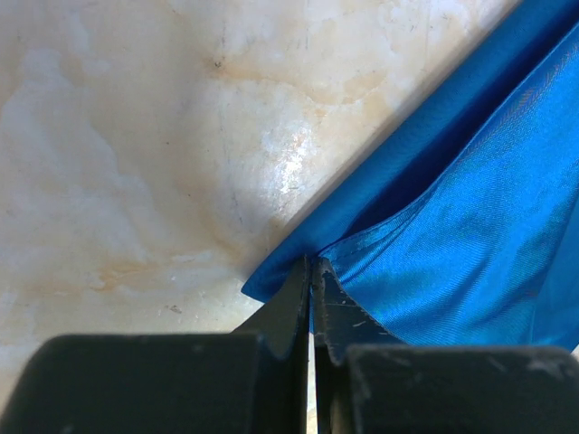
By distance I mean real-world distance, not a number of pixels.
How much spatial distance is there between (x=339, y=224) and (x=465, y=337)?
12.4 cm

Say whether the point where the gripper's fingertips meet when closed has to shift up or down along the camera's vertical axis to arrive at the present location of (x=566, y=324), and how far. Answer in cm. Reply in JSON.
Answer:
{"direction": "down", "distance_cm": 5.6}

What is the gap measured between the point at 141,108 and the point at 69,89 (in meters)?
0.018

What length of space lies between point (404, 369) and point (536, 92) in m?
0.175

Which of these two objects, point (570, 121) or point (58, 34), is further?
point (570, 121)

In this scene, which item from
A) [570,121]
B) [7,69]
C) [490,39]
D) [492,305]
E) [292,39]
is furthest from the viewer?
[492,305]

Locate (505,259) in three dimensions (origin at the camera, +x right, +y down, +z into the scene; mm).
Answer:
(117, 23, 204)

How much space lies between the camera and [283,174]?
0.449 ft

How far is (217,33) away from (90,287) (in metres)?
0.087

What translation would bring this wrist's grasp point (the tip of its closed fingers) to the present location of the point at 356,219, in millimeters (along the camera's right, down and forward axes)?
(17, -18, 4)

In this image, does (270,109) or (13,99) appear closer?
(13,99)

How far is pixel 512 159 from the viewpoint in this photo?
17.4 centimetres

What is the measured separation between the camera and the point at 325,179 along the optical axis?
144 millimetres

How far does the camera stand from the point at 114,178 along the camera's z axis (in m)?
0.117

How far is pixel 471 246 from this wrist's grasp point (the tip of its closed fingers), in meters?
0.090

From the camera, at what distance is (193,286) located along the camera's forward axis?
140 millimetres

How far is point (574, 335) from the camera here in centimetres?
27.1

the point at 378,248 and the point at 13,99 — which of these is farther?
the point at 378,248

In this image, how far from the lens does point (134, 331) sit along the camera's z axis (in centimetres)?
13.8

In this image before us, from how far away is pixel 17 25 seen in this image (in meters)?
0.096

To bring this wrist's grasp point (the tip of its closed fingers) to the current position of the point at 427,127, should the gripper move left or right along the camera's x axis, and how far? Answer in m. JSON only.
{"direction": "right", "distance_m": 0.045}

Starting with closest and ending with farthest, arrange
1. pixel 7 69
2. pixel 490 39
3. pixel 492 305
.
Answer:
pixel 7 69, pixel 490 39, pixel 492 305

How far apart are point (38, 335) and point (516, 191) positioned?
205mm

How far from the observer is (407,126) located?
147 mm

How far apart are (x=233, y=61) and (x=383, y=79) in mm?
54

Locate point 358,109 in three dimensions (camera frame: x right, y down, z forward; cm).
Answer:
(2.5, -3.8, 13.8)

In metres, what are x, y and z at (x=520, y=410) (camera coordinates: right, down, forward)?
(0.018, 0.015, 0.029)
